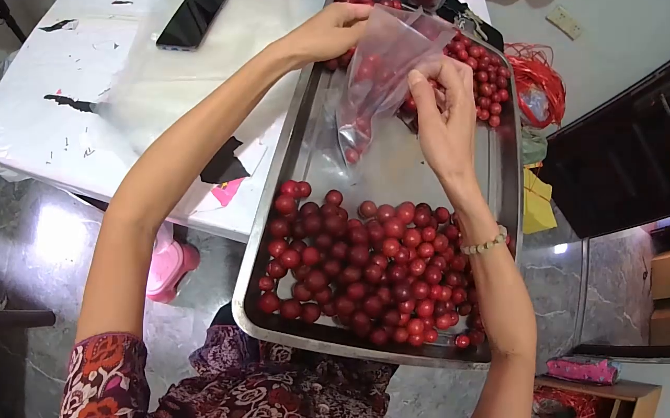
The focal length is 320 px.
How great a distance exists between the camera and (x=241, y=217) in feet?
1.306

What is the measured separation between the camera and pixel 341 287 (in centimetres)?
37.7

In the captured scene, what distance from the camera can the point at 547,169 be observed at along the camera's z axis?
65.39 inches

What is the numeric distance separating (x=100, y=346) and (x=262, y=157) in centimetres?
30.6

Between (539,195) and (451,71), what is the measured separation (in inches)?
51.74

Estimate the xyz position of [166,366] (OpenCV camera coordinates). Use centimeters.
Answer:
(-62.2, 60.1, 99.1)

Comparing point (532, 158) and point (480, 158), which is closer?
point (480, 158)

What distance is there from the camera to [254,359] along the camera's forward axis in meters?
0.470

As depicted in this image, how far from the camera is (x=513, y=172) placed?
0.480 m

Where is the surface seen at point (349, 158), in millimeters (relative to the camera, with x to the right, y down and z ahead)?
(20, -68, 433)

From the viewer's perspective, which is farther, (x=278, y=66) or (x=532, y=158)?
(x=532, y=158)

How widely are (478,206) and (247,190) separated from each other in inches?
10.90

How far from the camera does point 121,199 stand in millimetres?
254

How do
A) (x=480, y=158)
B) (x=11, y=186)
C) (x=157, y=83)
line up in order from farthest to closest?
(x=11, y=186) > (x=480, y=158) > (x=157, y=83)

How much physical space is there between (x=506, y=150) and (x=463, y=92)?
0.288 meters

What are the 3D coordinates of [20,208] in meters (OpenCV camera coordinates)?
(-1.381, -0.005, 0.917)

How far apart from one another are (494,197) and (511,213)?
0.044 m

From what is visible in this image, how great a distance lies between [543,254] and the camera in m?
1.627

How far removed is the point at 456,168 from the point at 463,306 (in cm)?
23.8

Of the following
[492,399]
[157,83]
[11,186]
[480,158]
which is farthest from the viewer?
[11,186]

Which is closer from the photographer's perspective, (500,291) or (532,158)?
(500,291)

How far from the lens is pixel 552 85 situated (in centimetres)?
102.2

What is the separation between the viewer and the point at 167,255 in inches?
37.31
